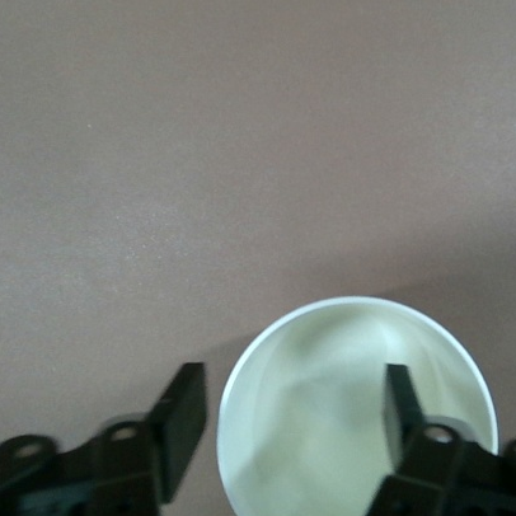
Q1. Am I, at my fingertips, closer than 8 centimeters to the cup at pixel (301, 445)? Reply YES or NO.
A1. YES

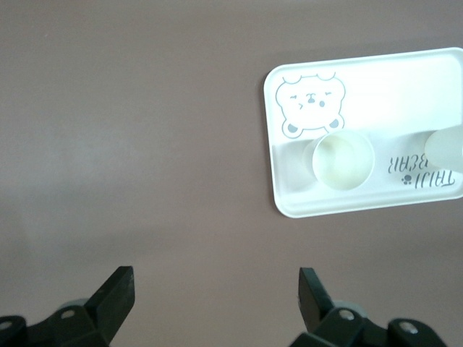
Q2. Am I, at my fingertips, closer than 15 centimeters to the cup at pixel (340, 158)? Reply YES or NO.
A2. NO

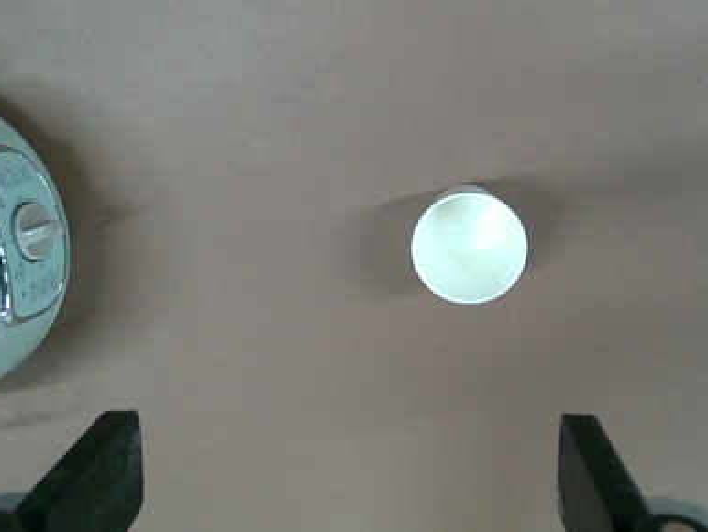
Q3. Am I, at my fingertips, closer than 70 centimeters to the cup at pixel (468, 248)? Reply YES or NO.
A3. YES

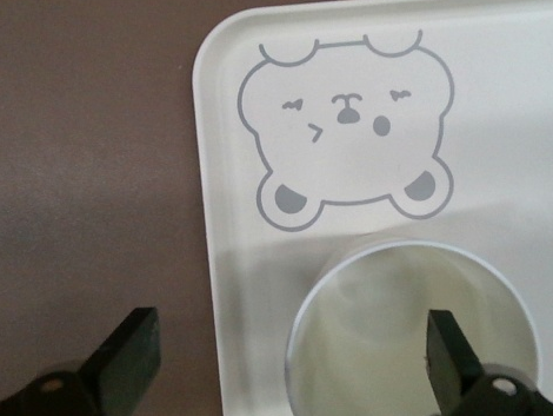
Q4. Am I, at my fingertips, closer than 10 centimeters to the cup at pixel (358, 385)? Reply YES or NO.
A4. YES

